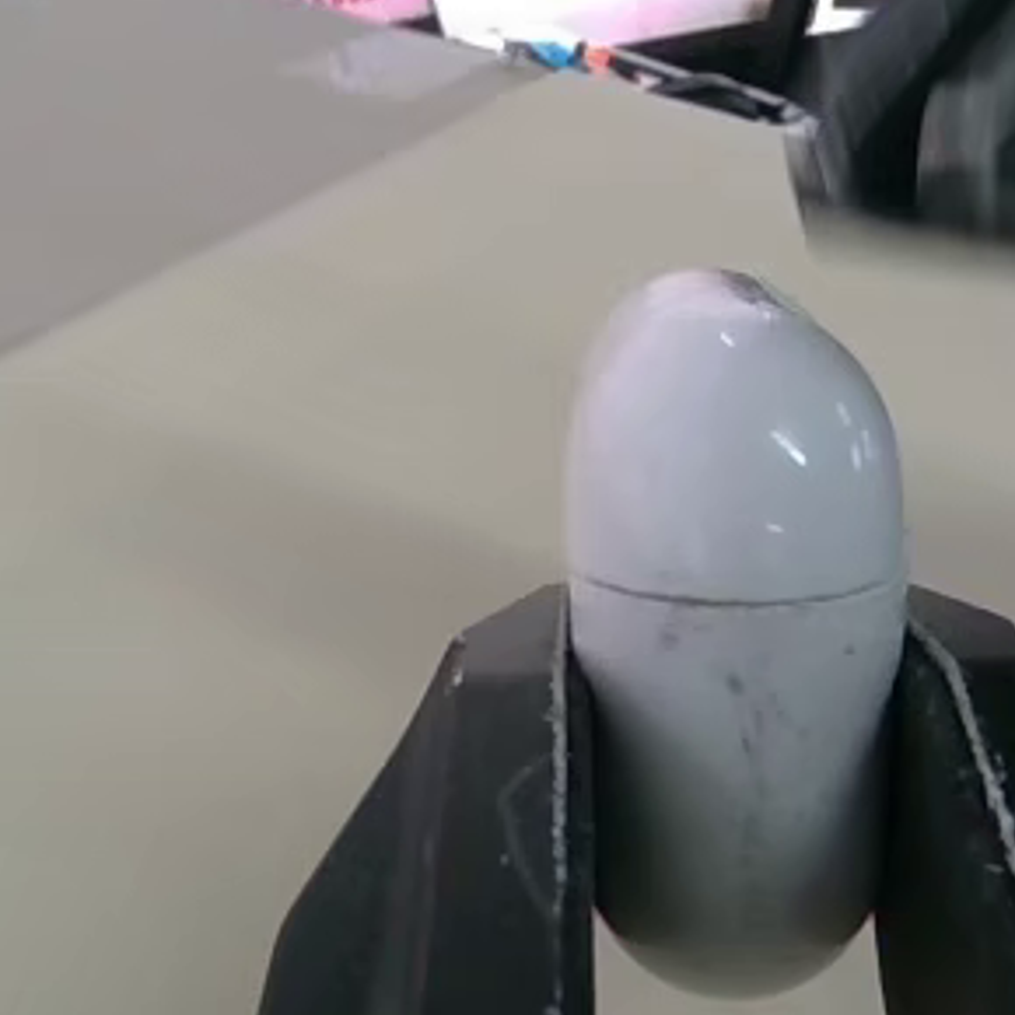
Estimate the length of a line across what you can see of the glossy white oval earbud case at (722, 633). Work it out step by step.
True size ≈ 1.9 cm
Endpoints: (572, 633), (901, 633)
Size in pixels = 901 - 572 = 329 px
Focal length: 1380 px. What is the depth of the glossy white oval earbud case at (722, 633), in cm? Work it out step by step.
Depth = focal length × true size / size in pixels = 1380 × 1.9 / 329 = 8.0 cm
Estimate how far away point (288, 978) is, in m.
0.063
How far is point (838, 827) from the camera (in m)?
0.079
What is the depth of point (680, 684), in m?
0.076
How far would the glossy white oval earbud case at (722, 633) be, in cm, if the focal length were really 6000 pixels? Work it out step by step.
Depth = focal length × true size / size in pixels = 6000 × 1.9 / 329 = 34.7 cm
